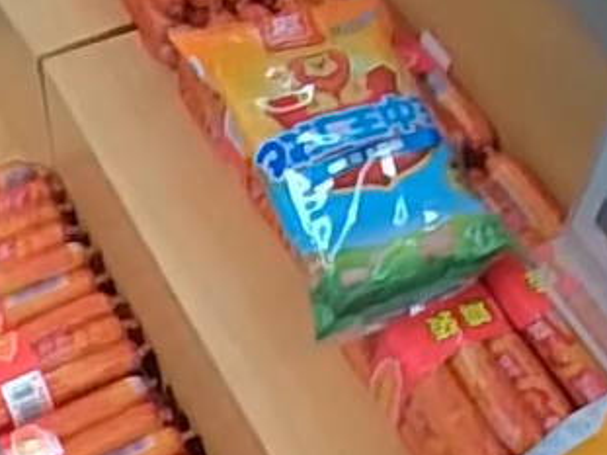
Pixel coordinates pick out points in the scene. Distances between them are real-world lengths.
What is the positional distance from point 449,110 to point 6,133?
484 millimetres

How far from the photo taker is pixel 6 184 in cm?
87.8

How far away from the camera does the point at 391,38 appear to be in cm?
71.2

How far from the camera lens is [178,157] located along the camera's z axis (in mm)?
740

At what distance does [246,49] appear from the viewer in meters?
0.67

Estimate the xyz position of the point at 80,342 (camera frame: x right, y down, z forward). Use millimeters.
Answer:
(-144, 74, 789)

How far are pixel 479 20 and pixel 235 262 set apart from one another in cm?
50.0

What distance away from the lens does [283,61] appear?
0.67 metres

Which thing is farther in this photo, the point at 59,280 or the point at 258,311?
the point at 59,280

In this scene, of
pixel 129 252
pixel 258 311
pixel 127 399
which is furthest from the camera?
pixel 129 252

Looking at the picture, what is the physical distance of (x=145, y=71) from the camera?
76.7 cm

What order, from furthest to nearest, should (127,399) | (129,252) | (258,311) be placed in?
(129,252) → (127,399) → (258,311)

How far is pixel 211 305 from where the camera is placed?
0.70 m

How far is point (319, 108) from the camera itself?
2.088 feet

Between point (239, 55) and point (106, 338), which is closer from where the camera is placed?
point (239, 55)

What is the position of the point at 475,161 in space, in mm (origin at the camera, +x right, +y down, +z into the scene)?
(97, -37, 672)

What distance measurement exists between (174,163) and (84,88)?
80 mm

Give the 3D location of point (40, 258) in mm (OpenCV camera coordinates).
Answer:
(-179, 21, 828)

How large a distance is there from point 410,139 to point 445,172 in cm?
2.6

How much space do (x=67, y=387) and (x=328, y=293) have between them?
0.26 m

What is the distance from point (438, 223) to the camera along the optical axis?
588mm

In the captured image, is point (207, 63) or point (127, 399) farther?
point (127, 399)

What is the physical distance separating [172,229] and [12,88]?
0.40 meters
